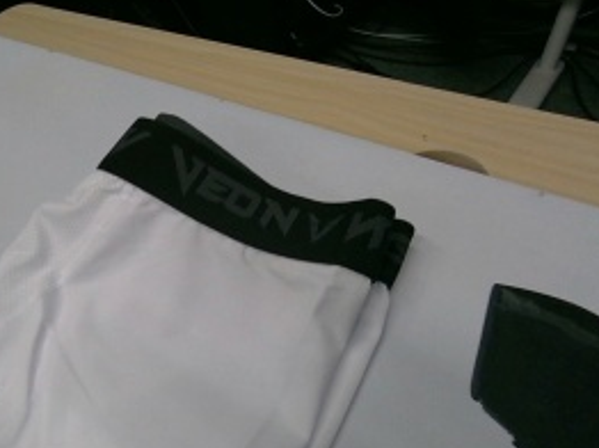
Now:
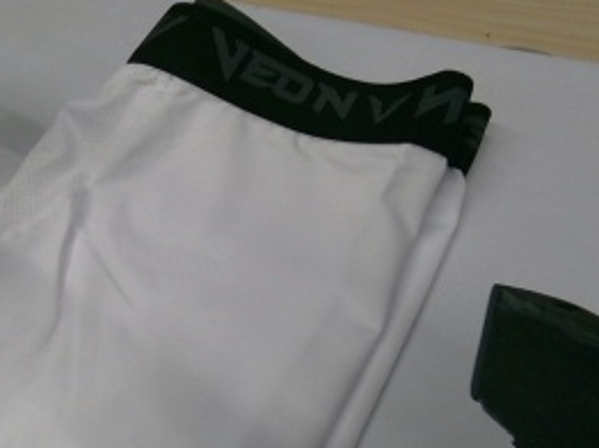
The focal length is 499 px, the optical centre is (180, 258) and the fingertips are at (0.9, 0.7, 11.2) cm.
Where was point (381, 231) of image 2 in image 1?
[312, 345]
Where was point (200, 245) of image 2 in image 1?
[157, 348]
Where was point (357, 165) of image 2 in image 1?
[295, 280]
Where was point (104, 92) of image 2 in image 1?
[75, 196]
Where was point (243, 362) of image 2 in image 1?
out of view
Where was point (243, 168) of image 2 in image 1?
[198, 274]
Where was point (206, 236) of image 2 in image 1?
[163, 339]
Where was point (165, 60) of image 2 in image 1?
[131, 172]
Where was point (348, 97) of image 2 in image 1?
[291, 213]
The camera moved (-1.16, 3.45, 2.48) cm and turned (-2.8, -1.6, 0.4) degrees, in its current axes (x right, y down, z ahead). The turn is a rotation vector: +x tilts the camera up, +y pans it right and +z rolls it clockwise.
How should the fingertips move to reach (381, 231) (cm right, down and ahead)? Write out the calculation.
Match in image 1: (312, 345)
Lens distortion: small
With the camera's turn undone = (312, 345) rotated by (2.8, 1.6, -0.4) degrees = (327, 320)
Disparity in y = 320 - 231 = 89 px
Pixels from centre = 320 - 258 = 62 px
Depth = (focal length × move down - pixels from centre × move ahead) / disparity = (499 × 3.45 - 62 × 2.48) / 89 = (1721.55 - 153.76) / 89 = 1567.79 / 89 = 17.6 cm
Right of the camera = (x - centre x) × depth / focal length = (381 - 180) × 17.6 / 499 = 7.1 cm
Down from the camera = (y - centre y) × depth / focal length = (231 - 258) × 17.6 / 499 = -1.0 cm
From the fingertips = (right, down, depth) - fingertips = (7.1, -1.0, 17.6) - (0.9, 0.7, 11.2) = (6.2, -1.7, 6.4) cm
If I closed now, would that point be between the fingertips? no
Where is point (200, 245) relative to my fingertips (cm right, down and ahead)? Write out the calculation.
Match in image 1: (157, 348)
Lens distortion: small
With the camera's turn undone = (157, 348) rotated by (2.8, 1.6, -0.4) degrees = (172, 323)
Disparity in y = 323 - 245 = 78 px
Pixels from centre = 323 - 258 = 65 px
Depth = (focal length × move down - pixels from centre × move ahead) / disparity = (499 × 3.45 - 65 × 2.48) / 78 = (1721.55 - 161.2) / 78 = 1560.35 / 78 = 20.0 cm
Right of the camera = (x - centre x) × depth / focal length = (200 - 180) × 20.0 / 499 = 0.8 cm
Down from the camera = (y - centre y) × depth / focal length = (245 - 258) × 20.0 / 499 = -0.5 cm
From the fingertips = (right, down, depth) - fingertips = (0.8, -0.5, 20.0) - (0.9, 0.7, 11.2) = (-0.1, -1.2, 8.8) cm
If I closed now, would that point be between the fingertips? no
